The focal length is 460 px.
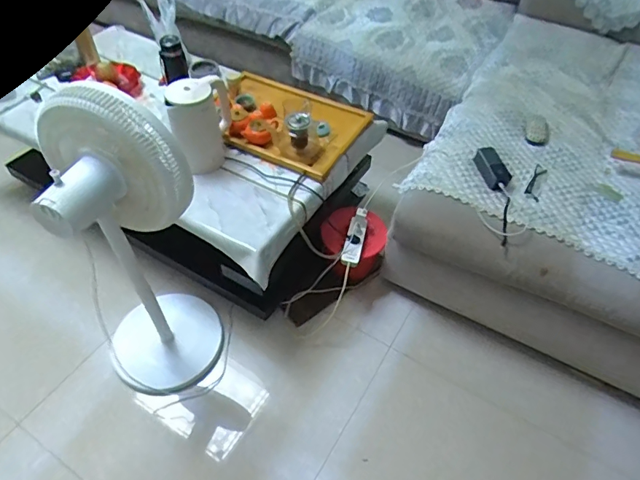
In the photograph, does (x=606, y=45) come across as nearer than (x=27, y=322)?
No

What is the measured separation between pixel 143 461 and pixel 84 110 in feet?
2.98

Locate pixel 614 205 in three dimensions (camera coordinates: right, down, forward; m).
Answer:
(0.839, -0.099, 1.307)

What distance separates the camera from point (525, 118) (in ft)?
5.06

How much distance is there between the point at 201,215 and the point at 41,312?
2.373 ft

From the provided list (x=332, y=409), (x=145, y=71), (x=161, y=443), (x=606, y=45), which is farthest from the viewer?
(x=606, y=45)

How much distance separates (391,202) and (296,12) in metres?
0.97

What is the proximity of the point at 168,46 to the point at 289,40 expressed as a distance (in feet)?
2.49

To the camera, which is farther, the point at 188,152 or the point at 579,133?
the point at 579,133

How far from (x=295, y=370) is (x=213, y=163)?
0.70 m

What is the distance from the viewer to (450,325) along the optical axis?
157.0 centimetres

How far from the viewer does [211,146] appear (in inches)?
53.96

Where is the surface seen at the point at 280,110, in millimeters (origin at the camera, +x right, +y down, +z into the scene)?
(-137, -445, 1575)

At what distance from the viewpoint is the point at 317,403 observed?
138.8 cm

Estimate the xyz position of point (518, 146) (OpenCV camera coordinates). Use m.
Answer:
(0.629, -0.295, 1.452)

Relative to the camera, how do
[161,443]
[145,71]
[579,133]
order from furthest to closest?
[145,71] → [579,133] → [161,443]

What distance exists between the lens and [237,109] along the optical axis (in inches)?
57.46

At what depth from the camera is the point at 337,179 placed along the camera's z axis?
4.795 feet

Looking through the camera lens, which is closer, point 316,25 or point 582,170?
point 582,170

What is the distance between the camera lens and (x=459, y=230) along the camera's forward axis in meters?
1.30

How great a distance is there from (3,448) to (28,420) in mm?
85

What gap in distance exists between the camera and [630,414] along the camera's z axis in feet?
4.53

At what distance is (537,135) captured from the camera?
4.801ft
